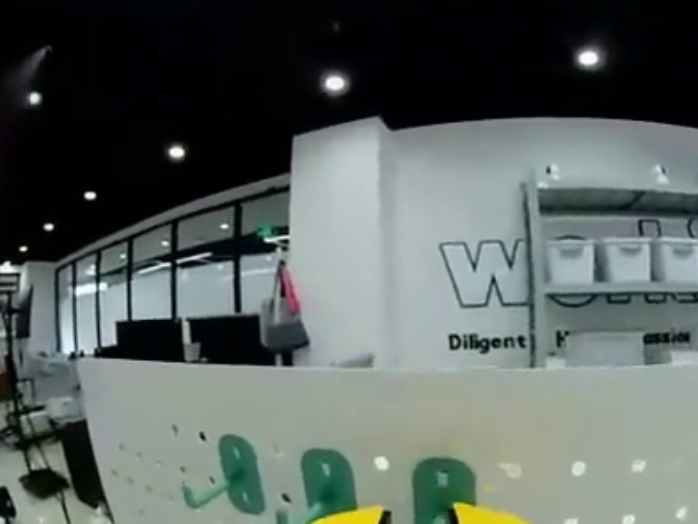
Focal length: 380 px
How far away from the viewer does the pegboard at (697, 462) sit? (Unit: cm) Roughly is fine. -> 8 cm or so.
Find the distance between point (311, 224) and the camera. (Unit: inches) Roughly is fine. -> About 106 in.
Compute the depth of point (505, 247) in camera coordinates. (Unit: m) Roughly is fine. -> 2.40 m from the camera.
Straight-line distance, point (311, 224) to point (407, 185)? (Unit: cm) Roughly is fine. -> Estimated: 75 cm.
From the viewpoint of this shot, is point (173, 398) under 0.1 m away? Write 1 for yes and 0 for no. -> 0
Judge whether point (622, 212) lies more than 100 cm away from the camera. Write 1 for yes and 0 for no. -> 1
